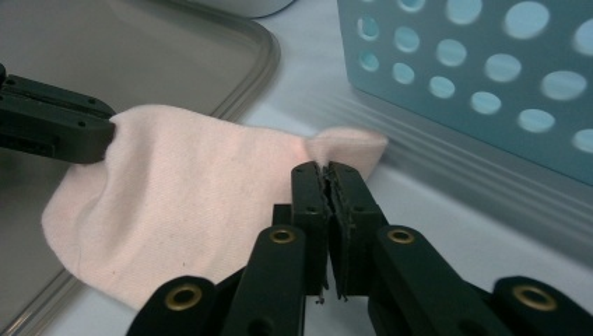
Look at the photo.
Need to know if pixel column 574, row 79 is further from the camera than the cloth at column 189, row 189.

Nope

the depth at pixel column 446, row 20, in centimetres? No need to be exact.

9

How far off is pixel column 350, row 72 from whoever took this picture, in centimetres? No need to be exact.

13

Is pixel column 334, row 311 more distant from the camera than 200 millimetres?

Nope

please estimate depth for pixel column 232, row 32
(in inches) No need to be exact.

7

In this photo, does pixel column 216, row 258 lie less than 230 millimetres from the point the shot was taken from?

Yep

